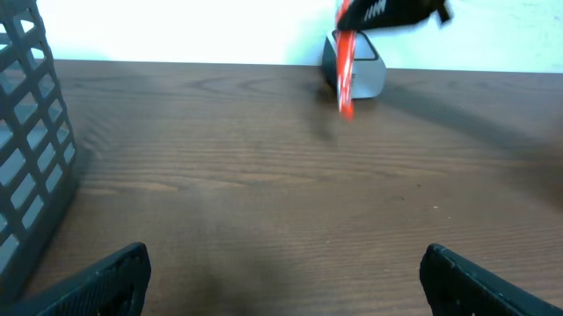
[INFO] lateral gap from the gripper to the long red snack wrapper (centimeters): right 7.1
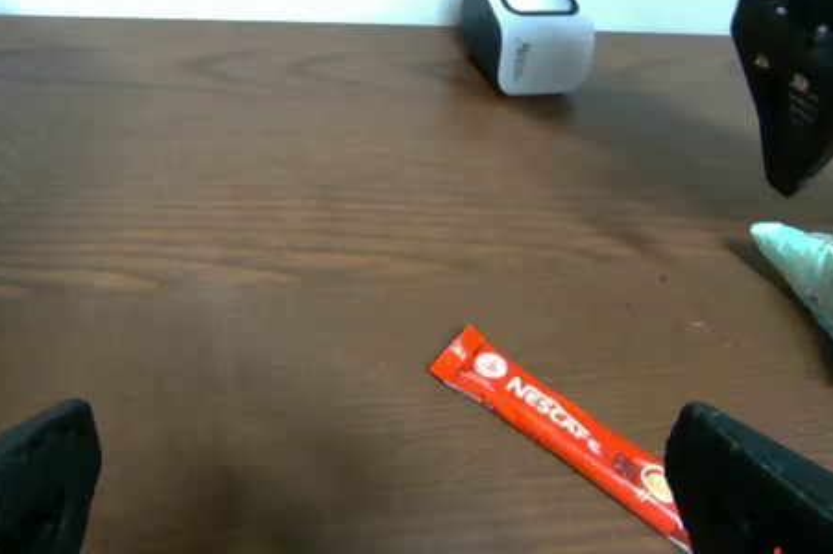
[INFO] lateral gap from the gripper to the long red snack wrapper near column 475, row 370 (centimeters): right 4.6
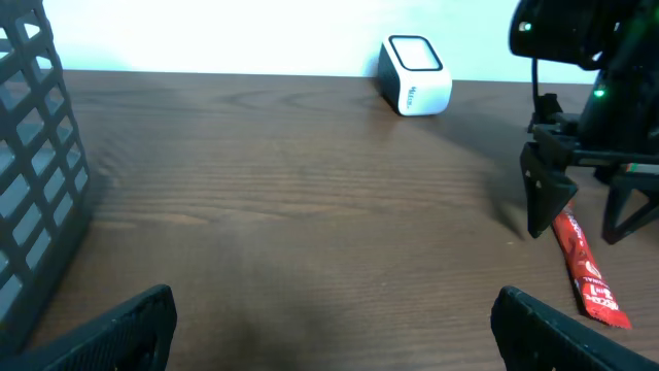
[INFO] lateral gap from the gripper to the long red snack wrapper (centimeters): right 22.4
